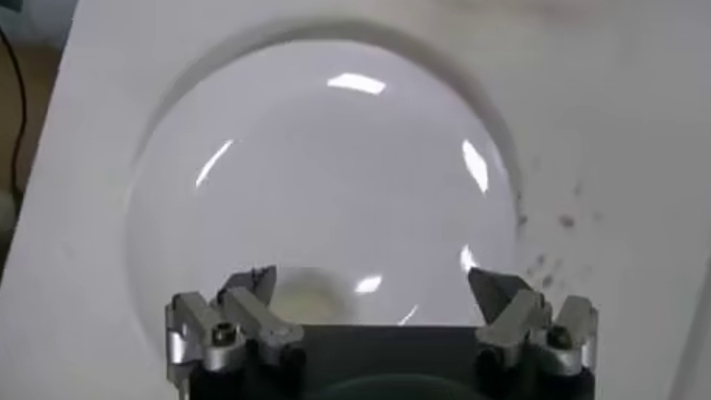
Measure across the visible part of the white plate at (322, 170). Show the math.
Actual size ≈ 29.6 cm
Edges: (131, 199), (507, 174)
Size in the image = sqrt((507 - 131)^2 + (199 - 174)^2) = 377 px
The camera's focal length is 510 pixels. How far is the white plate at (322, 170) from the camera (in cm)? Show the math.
Depth = focal length * actual size / size in the image = 510 * 29.6 / 377 = 40.0 cm
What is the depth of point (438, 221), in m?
0.424
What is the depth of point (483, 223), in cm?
42.3
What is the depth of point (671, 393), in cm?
46.2
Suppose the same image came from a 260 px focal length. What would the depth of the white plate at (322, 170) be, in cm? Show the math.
Depth = focal length * actual size / size in the image = 260 * 29.6 / 377 = 20.4 cm
